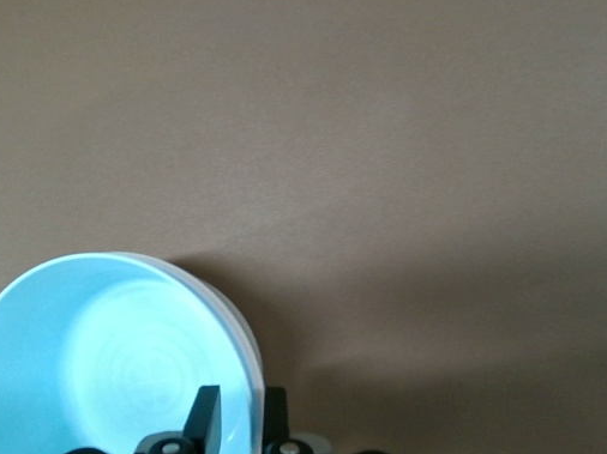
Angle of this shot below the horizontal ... 82 degrees
